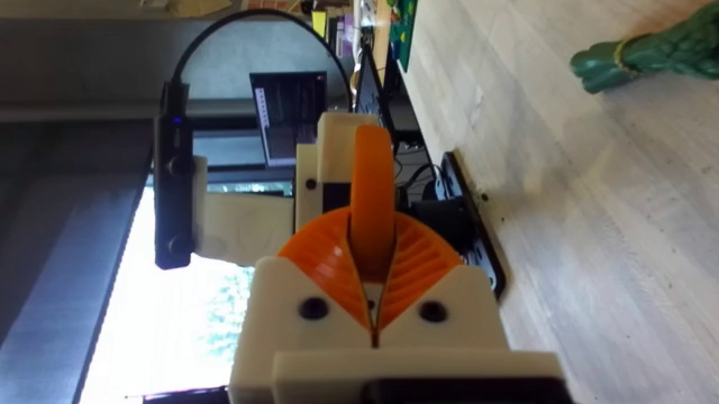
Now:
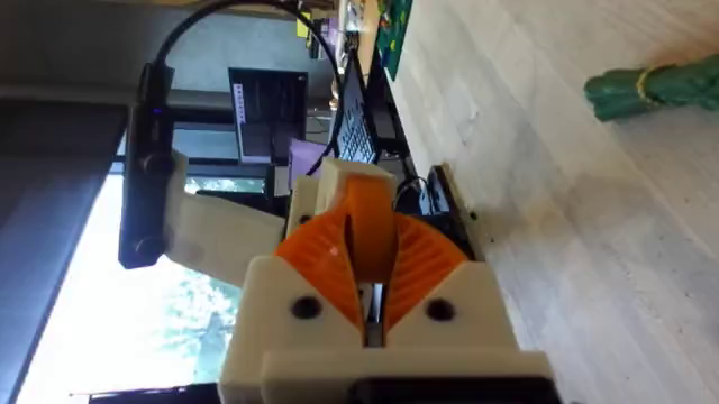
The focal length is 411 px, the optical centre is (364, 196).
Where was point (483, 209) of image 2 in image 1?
[493, 190]
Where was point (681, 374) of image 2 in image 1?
[674, 326]
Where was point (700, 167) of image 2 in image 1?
[679, 129]
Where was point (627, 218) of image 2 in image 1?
[619, 184]
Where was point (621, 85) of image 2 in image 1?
[603, 57]
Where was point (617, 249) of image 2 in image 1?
[612, 215]
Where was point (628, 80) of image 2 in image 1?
[607, 52]
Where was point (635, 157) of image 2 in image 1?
[622, 125]
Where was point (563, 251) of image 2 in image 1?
[566, 222]
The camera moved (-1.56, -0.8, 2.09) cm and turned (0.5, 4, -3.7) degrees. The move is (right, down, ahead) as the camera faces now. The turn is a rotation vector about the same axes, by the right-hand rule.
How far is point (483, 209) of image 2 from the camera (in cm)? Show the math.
In image 1: (493, 190)
Lens distortion: small
With the camera's turn undone = (493, 190) rotated by (-0.5, -4, 3.7) degrees = (462, 201)
Disparity in x = 462 − 483 = -21 px
Pixels from centre = 462 − 364 = 98 px
Depth = (focal length × move right − pixels from centre × move ahead) / disparity = (411 × (-1.56) − 98 × 2.09) / (-21) = (-641.16 − 204.82) / (-21) = -845.98 / (-21) = 40.3 cm
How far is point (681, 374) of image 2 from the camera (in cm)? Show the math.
In image 1: (674, 326)
Lens distortion: small
With the camera's turn undone = (674, 326) rotated by (-0.5, -4, 3.7) degrees = (623, 342)
Disparity in x = 623 − 681 = -58 px
Pixels from centre = 623 − 364 = 259 px
Depth = (focal length × move right − pixels from centre × move ahead) / disparity = (411 × (-1.56) − 259 × 2.09) / (-58) = (-641.16 − 541.31) / (-58) = -1182.47 / (-58) = 20.4 cm
